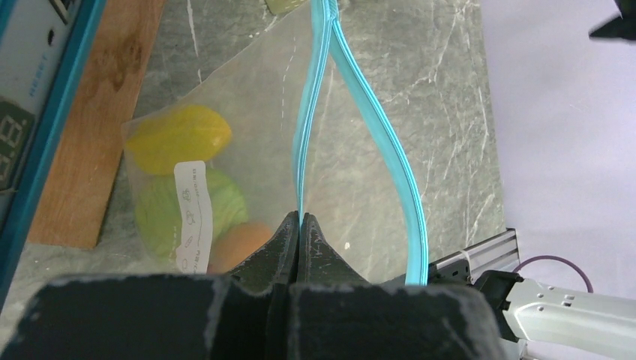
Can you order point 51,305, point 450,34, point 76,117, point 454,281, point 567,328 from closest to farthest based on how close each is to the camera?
point 51,305 < point 76,117 < point 567,328 < point 454,281 < point 450,34

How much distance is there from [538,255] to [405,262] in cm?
36.1

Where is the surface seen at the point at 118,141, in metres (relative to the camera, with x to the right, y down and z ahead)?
(-0.192, -0.039, 0.310)

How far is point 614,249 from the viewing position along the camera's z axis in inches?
22.22

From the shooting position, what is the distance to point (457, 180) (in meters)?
0.61

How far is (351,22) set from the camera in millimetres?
486

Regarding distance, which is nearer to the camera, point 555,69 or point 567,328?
point 567,328

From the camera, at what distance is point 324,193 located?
1.465 ft

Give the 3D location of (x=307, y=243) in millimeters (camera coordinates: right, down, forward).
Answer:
(-3, 19, 103)

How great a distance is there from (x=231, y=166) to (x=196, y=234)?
100 mm

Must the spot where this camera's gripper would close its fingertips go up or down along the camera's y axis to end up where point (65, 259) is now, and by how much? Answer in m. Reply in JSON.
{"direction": "down", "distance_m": 0.053}

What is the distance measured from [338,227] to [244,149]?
170 millimetres

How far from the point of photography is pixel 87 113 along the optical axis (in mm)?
297

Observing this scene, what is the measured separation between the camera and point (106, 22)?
1.008 feet

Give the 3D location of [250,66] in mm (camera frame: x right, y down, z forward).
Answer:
(-82, -141, 395)

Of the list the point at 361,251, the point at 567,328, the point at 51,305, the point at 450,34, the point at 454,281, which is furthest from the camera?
the point at 450,34

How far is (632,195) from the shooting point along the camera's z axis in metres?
0.53

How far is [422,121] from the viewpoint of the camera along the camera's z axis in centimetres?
56.1

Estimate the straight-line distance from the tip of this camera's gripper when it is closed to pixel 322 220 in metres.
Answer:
0.30

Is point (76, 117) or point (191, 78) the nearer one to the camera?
point (76, 117)

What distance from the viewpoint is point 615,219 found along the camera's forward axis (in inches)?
21.90

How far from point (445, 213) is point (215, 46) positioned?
0.46m

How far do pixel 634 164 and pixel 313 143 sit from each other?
53.3 centimetres

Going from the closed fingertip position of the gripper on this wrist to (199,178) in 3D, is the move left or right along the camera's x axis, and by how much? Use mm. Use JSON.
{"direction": "left", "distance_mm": 109}

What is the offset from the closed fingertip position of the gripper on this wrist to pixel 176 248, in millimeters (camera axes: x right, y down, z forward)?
(-130, 47, 163)

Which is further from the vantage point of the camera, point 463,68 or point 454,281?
point 463,68

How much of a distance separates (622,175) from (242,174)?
24.53 inches
